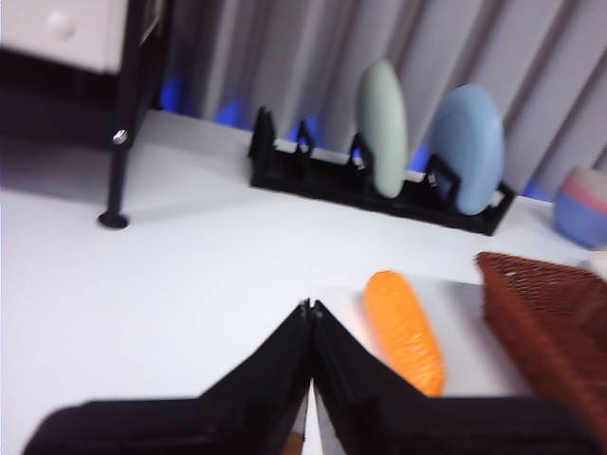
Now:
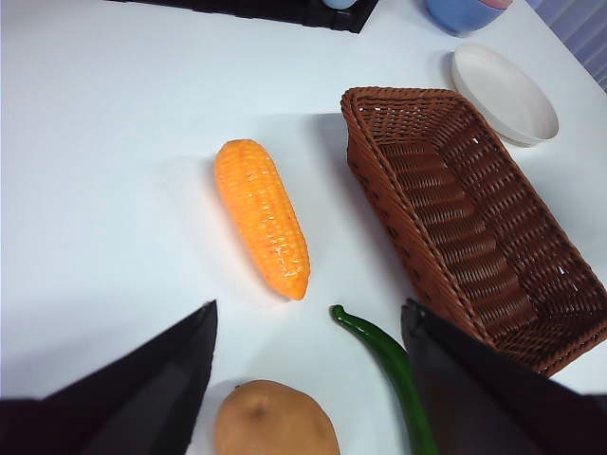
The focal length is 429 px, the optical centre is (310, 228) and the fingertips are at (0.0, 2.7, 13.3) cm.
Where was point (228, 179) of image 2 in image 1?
[374, 296]
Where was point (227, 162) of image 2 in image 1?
[375, 283]
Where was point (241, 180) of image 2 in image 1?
[386, 295]
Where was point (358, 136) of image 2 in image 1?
[493, 282]
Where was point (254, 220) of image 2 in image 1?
[395, 325]
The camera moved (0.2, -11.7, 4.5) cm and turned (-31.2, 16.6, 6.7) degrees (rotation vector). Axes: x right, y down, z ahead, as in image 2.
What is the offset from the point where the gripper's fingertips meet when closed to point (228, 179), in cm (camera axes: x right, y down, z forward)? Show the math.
Match in image 1: (374, 296)
Lens distortion: small
Corrected for the turn = (374, 296) rotated by (31.2, -16.6, -6.7) degrees = (239, 51)
Disparity in y = 51 - 179 = -128 px
Pixels from centre = 51 - 228 = -177 px
Depth = (focal length · move down - pixels from centre · move ahead) / disparity = (429 · (-11.7) - (-177) · 4.5) / (-128) = (-5019.3 - (-796.5)) / (-128) = -4222.8 / (-128) = 33.0 cm
Right of the camera = (x - centre x) · depth / focal length = (228 - 310) · 33.0 / 429 = -6.3 cm
Down from the camera = (y - centre y) · depth / focal length = (179 - 228) · 33.0 / 429 = -3.8 cm
From the fingertips = (right, down, depth) - fingertips = (-6.3, -3.8, 33.0) - (0.0, 2.7, 13.3) = (-6.3, -6.5, 19.7) cm
Would closing now pinch that exact spot? no
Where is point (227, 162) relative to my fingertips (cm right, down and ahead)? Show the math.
Match in image 1: (375, 283)
Lens distortion: small
Corrected for the turn = (375, 283) rotated by (31.2, -16.6, -6.7) degrees = (239, 36)
Disparity in y = 36 - 162 = -126 px
Pixels from centre = 36 - 228 = -192 px
Depth = (focal length · move down - pixels from centre · move ahead) / disparity = (429 · (-11.7) - (-192) · 4.5) / (-126) = (-5019.3 - (-864)) / (-126) = -4155.3 / (-126) = 33.0 cm
Right of the camera = (x - centre x) · depth / focal length = (227 - 310) · 33.0 / 429 = -6.4 cm
Down from the camera = (y - centre y) · depth / focal length = (162 - 228) · 33.0 / 429 = -5.1 cm
From the fingertips = (right, down, depth) - fingertips = (-6.4, -5.1, 33.0) - (0.0, 2.7, 13.3) = (-6.4, -7.8, 19.7) cm
Would closing now pinch that exact spot? no
